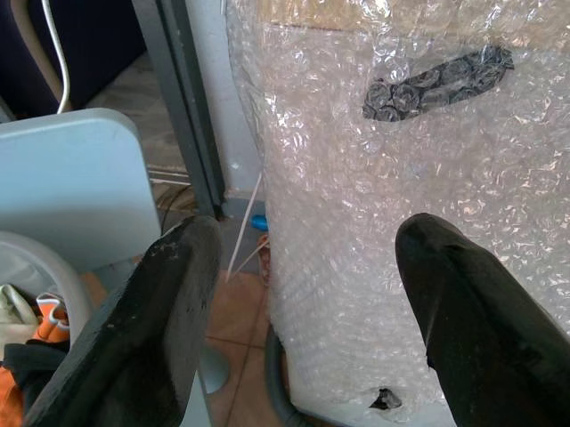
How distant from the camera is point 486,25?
0.125 metres

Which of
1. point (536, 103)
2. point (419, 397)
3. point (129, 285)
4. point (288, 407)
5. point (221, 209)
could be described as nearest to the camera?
point (129, 285)

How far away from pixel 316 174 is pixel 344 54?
6.1cm

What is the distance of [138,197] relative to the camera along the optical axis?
0.404m

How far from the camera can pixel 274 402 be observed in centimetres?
78.1

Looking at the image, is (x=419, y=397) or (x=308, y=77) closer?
(x=308, y=77)

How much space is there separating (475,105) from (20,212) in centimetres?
41.5

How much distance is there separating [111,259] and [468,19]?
17.21 inches

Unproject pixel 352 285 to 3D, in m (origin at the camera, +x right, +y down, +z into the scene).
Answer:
(0.040, 0.044, 0.220)

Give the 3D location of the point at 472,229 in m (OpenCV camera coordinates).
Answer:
(0.090, 0.008, 0.173)

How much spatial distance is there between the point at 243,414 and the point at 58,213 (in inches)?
24.28

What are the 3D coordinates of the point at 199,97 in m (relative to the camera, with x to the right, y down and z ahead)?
(-0.195, -0.260, 0.807)

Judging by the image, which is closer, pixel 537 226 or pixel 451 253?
pixel 451 253

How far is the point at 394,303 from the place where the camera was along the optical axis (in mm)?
216

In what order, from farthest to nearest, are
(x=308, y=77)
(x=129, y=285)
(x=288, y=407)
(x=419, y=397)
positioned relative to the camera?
(x=288, y=407) > (x=419, y=397) > (x=308, y=77) > (x=129, y=285)

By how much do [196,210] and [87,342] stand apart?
102.5 centimetres

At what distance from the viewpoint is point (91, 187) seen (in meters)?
0.379

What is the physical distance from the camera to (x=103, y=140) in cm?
35.6

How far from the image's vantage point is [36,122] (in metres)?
0.337

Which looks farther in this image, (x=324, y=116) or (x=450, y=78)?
(x=324, y=116)

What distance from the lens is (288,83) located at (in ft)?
0.544

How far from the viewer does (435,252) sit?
0.080 meters

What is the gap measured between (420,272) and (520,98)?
3.64 inches
